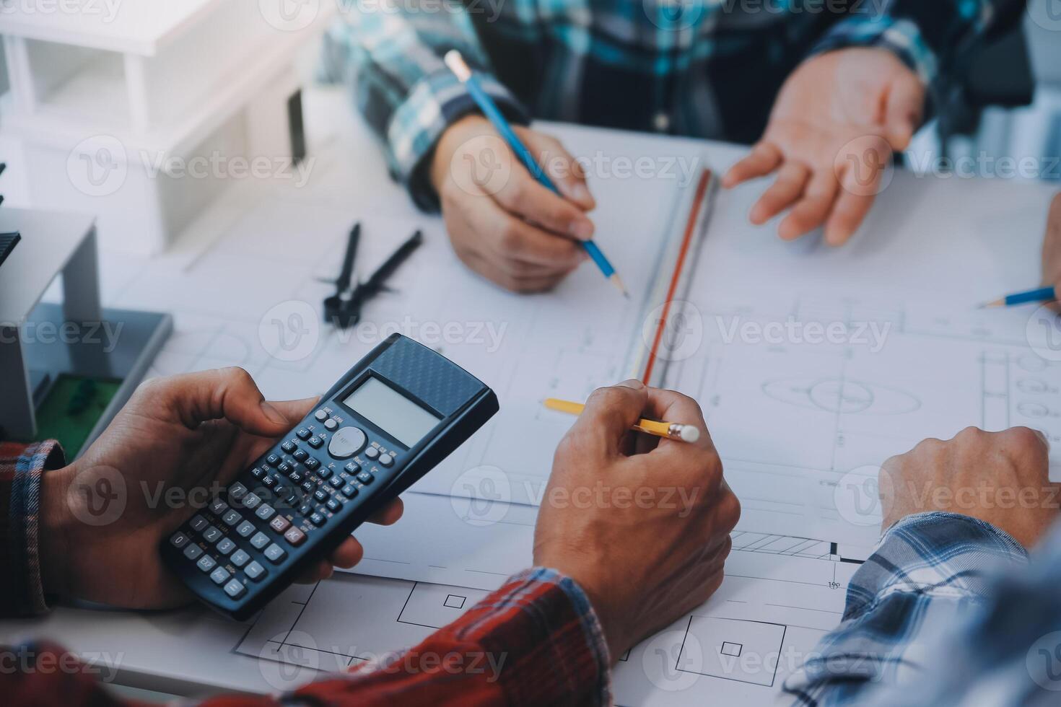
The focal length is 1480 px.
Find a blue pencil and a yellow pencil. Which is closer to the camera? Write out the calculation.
Blue pencil: pixel (521, 151), depth ≈ 84.9 cm
Yellow pencil: pixel (641, 425), depth ≈ 67.3 cm
Compare the depths: 67.3 < 84.9
Closer: yellow pencil
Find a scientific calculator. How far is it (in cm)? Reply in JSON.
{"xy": [327, 474], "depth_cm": 65.4}
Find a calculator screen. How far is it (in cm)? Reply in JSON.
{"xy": [392, 411], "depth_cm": 67.3}
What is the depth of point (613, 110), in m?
1.12
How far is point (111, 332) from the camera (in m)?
0.79
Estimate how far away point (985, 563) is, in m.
0.64
